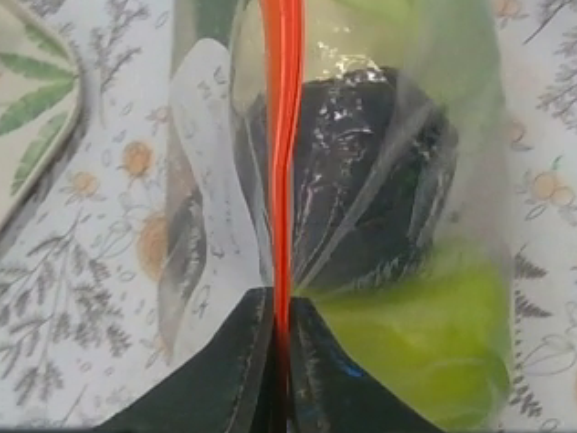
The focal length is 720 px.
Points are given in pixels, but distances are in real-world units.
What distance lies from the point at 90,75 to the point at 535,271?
0.276m

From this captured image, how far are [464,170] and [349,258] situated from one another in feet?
0.164

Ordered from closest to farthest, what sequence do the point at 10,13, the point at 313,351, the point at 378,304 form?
the point at 313,351 < the point at 378,304 < the point at 10,13

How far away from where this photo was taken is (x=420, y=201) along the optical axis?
0.198 metres

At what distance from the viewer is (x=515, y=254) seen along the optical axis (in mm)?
336

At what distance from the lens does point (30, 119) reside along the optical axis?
0.434 m

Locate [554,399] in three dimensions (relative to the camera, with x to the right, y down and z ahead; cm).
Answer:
(12.0, 8.3, 32.3)

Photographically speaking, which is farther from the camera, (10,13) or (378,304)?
(10,13)

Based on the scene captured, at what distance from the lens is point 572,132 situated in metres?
0.336

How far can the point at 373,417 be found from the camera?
82 mm

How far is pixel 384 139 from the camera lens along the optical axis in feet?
0.628

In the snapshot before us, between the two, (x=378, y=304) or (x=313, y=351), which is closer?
(x=313, y=351)

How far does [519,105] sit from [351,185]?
19.4 centimetres

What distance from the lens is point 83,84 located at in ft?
1.410

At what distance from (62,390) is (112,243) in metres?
0.088

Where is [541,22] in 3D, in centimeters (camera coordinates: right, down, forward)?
(12.3, -9.4, 34.7)

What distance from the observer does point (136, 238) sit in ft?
1.326

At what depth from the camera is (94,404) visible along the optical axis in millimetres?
399

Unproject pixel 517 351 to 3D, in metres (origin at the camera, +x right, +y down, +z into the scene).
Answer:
(0.106, 0.062, 0.330)

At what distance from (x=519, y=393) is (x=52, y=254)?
0.269 metres

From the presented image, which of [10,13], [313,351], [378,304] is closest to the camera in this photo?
[313,351]
